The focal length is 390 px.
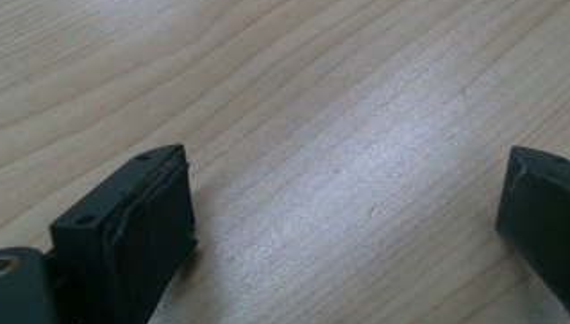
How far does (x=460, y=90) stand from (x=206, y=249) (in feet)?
0.292

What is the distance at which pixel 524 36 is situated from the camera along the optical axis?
0.412ft

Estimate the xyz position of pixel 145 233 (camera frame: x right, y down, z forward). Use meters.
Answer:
(-0.025, 0.013, 0.073)

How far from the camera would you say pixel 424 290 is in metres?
0.093

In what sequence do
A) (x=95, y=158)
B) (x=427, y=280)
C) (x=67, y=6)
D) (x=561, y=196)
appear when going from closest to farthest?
(x=561, y=196) < (x=427, y=280) < (x=95, y=158) < (x=67, y=6)

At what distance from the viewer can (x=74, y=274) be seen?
0.064m

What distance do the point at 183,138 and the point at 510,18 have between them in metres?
0.117

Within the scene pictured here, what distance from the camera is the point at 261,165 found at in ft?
0.364

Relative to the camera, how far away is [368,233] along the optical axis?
0.100m

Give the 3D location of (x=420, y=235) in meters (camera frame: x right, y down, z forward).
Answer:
(0.036, 0.019, 0.099)

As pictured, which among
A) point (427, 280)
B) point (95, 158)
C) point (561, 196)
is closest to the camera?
point (561, 196)

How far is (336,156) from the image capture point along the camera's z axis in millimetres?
111

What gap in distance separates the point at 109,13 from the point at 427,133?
0.114m

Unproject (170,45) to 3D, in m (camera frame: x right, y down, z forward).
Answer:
(-0.037, -0.038, 0.132)

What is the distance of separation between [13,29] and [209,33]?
0.066 m

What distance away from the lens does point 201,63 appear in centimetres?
12.8

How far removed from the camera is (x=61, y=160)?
4.57 inches

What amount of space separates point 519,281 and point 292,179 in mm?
65

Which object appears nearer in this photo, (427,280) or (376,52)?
(427,280)

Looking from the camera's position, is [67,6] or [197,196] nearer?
[197,196]

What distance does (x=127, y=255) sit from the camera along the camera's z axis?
0.068m

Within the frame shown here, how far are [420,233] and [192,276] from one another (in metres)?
0.060

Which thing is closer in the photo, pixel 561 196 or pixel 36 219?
pixel 561 196
